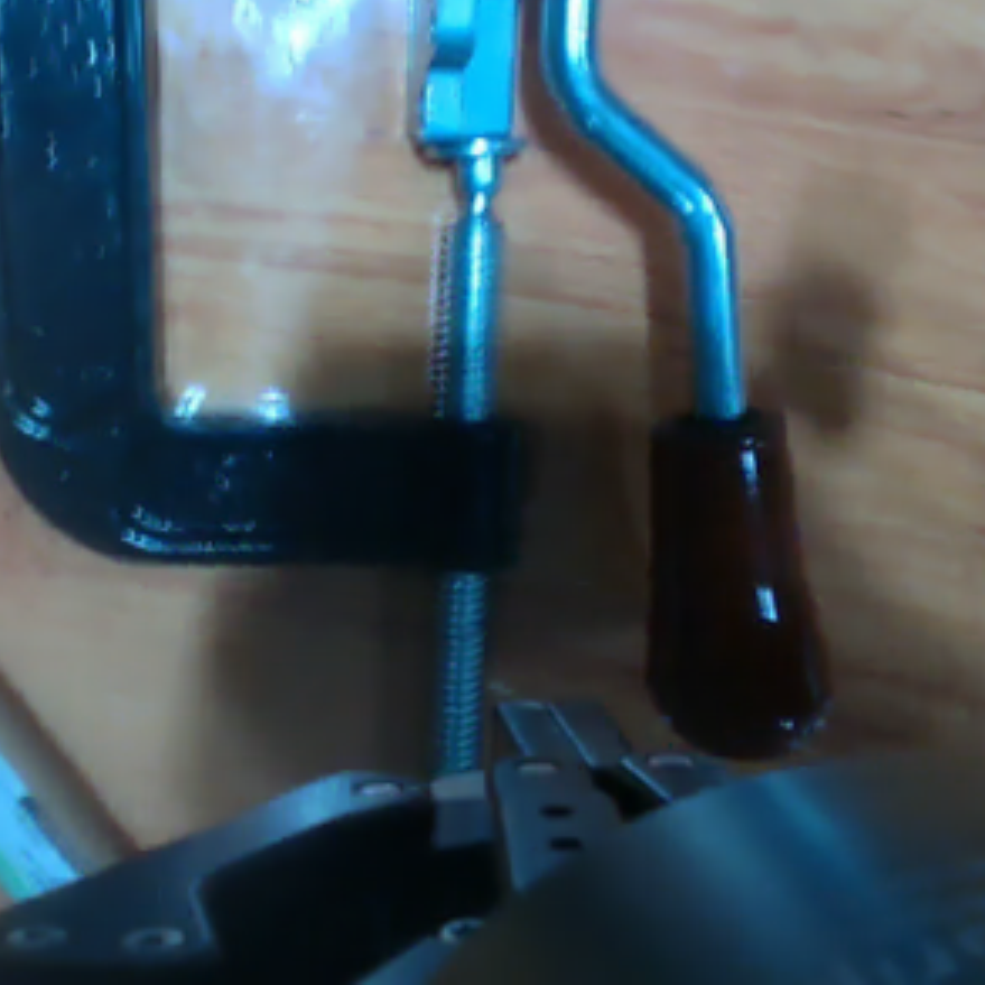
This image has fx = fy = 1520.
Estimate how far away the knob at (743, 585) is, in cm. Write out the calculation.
True size ≈ 3.3 cm
Edge pixels: (654, 594), (805, 579)
Size in pixels = √((805 − 654)² + (594 − 579)²) = 152 px
Depth = focal length × true size ÷ size in pixels = 1520 × 3.3 ÷ 152 = 33.0 cm
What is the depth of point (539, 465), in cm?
39.5
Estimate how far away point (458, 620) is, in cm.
38.7
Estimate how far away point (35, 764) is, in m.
0.387
